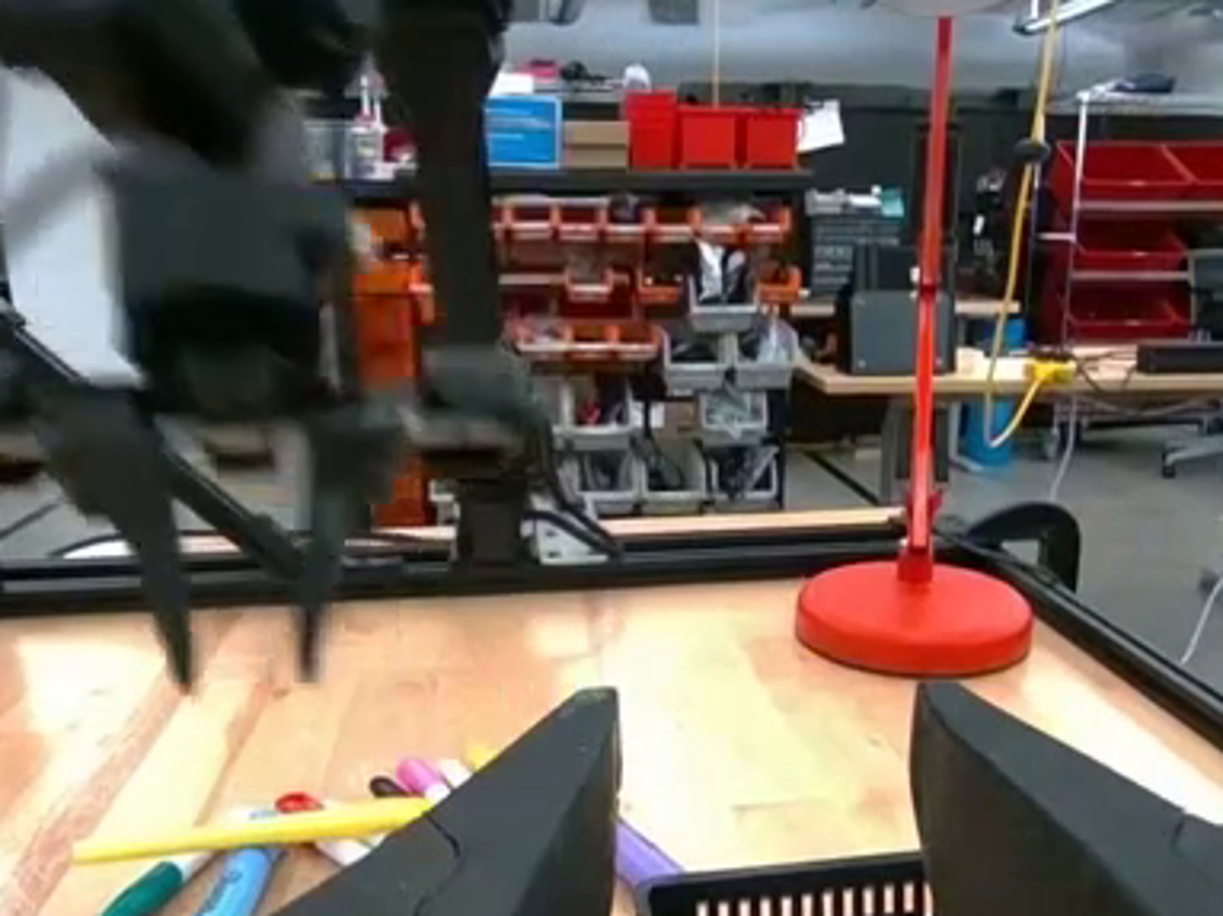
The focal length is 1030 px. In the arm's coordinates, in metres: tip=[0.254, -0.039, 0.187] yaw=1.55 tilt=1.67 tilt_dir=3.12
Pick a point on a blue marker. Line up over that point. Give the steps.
Blue marker: pixel (237, 879)
Going straight down, the gripper lands: below the image
Gap right in the image ≈ -0.177 m
Gap up in the image ≈ 0.253 m
Image right, in the arm's axes = (cos(yaw), sin(yaw)) = (cos(1.55), sin(1.55)) = (0.021, 1.000)
Image up, in the arm's axes = (-sin(yaw), cos(yaw)) = (-1.000, 0.021)
Move = gap right * image right + gap up * image up = -0.177 * (0.021, 1.000) + 0.253 * (-1.000, 0.021) = (-0.257, -0.172) m
Goal = tip + move = (0.254, -0.039) + (-0.257, -0.172) = (-0.003, -0.211) m
Distance to move = sqrt((-0.257)^2 + (-0.172)^2) = 0.309 m
Lined up before moving (within 0.02 m)? 0.309 >= 0.02, so no
